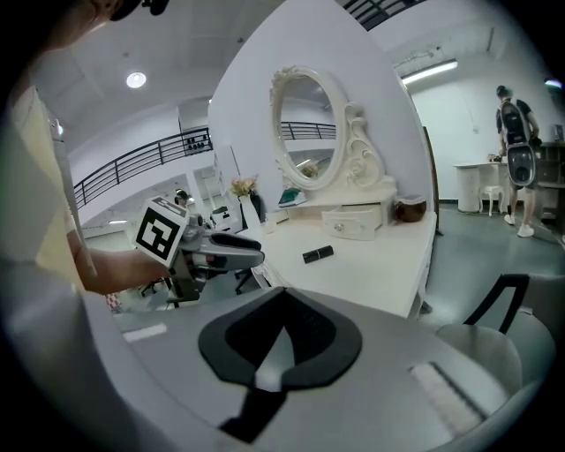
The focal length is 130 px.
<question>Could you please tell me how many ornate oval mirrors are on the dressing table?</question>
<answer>There is one ornate oval mirror.</answer>
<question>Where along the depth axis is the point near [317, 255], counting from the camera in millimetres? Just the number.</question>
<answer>304</answer>
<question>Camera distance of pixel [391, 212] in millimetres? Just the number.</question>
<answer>343</answer>
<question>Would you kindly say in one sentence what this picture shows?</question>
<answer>It shows a fisheye view from a gripper facing a white vanity table with an ornate mirror in a large, bright indoor space.</answer>
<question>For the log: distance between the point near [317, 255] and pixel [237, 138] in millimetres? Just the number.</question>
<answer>1743</answer>
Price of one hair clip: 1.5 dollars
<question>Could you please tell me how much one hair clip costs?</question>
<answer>1.5 dollars</answer>
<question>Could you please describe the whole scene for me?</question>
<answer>A wrist or gripper camera looks out over a white dressing table with an ornate oval mirror, a drawer and a small black object on its top. To the left there is a hand-held device with a black-and-white square marker, and flowers stand near the table. In the background is a bright room with a railed upper level and a person standing on the right.</answer>
